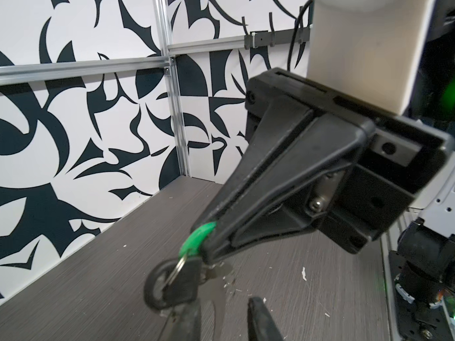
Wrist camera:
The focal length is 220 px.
> Is the black key @ (171, 290) right of the claw?
No.
> To move the green tag @ (195, 239) onto the spot where the black key @ (171, 290) is, which way and how far in camera left/right, up/down and forward/back? In inches, please. Use signs: + is right and up and forward.
-0.4, -0.7, -0.1
